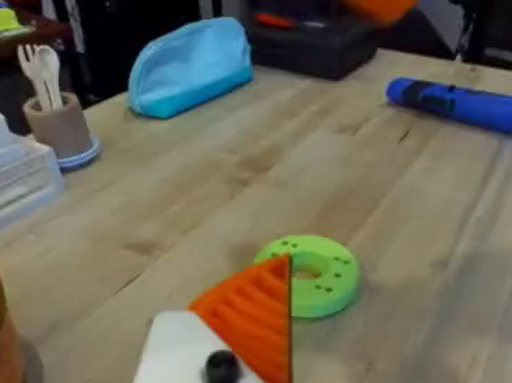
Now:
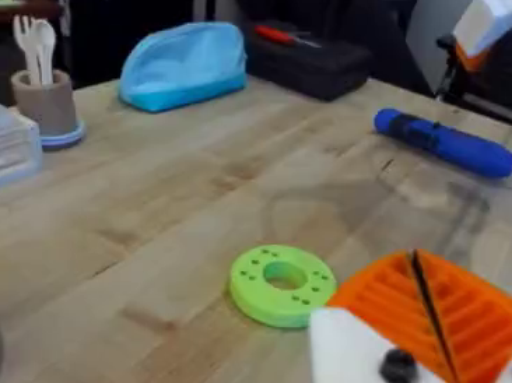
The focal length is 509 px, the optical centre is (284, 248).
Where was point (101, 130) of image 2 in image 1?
[116, 144]
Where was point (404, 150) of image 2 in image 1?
[421, 118]
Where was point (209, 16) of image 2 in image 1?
[215, 6]
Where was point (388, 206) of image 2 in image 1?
[408, 178]
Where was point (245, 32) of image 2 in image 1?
[247, 23]
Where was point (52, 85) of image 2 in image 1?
[62, 108]
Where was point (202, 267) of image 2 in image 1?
[224, 267]
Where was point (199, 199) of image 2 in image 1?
[216, 199]
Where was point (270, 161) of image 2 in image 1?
[284, 150]
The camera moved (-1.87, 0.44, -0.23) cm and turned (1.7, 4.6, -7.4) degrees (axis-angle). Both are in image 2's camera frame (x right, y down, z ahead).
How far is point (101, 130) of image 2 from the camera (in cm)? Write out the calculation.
Match in image 1: (116, 144)
Lens distortion: small
With the camera's turn undone = (116, 144) rotated by (-1.7, -4.6, 7.4) degrees = (85, 133)
Parallax in x = 85 - 101 = -16 px
Pixels from centre = 85 - 284 = -199 px
Depth = (focal length · move right - pixels from centre · move ahead) / parallax = (509 · (-1.87) - (-199) · (-0.23)) / (-16) = (-951.83 - 45.77) / (-16) = -997.6 / (-16) = 62.4 cm
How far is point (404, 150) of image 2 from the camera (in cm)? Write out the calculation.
Match in image 1: (421, 118)
Lens distortion: small
With the camera's turn undone = (421, 118) rotated by (-1.7, -4.6, 7.4) degrees = (391, 152)
Parallax in x = 391 - 404 = -13 px
Pixels from centre = 391 - 284 = 107 px
Depth = (focal length · move right - pixels from centre · move ahead) / parallax = (509 · (-1.87) - 107 · (-0.23)) / (-13) = (-951.83 - (-24.61)) / (-13) = -927.22 / (-13) = 71.3 cm
